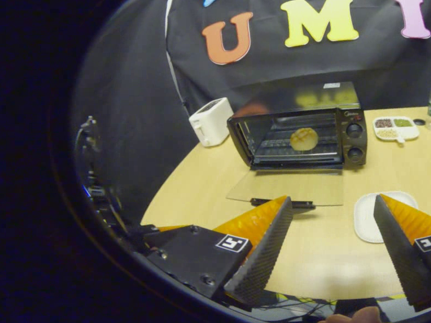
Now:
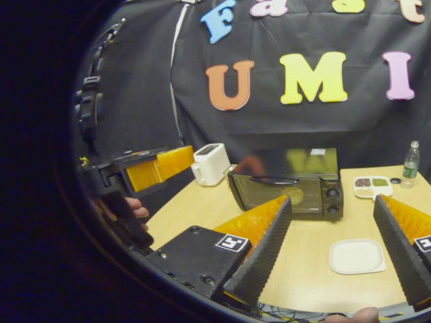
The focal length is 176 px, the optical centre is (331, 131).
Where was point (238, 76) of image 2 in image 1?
[236, 28]
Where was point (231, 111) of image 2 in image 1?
[232, 64]
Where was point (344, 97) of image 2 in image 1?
[355, 36]
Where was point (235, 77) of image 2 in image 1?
[233, 29]
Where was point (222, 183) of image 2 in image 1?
[227, 141]
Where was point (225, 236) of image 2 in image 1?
on the gripper
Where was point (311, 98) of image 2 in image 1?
[318, 39]
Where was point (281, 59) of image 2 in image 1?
[282, 6]
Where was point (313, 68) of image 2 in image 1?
[318, 10]
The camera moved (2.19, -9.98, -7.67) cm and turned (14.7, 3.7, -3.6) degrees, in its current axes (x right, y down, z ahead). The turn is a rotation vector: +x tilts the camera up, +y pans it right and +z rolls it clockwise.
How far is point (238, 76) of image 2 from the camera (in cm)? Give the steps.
In image 1: (236, 28)
Lens distortion: too large to triangulate
Depth by eye ≈ 81.6 cm
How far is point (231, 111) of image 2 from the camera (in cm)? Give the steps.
In image 1: (232, 64)
Lens distortion: too large to triangulate
Depth by eye ≈ 85.5 cm
